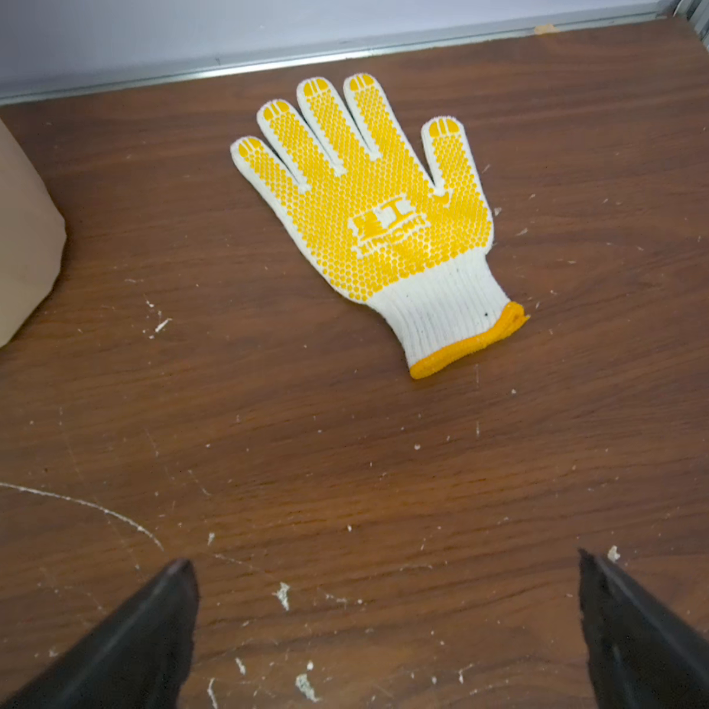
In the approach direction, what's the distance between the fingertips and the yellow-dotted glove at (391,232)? The forward distance from the fingertips along the gripper's pointing direction to the yellow-dotted glove at (391,232) is 198 millimeters.
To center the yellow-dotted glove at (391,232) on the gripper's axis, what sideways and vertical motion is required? To line the gripper up with the yellow-dotted glove at (391,232) in its own frame, it should move 8 millimeters right and 41 millimeters up.
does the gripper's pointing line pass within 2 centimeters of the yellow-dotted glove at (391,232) no
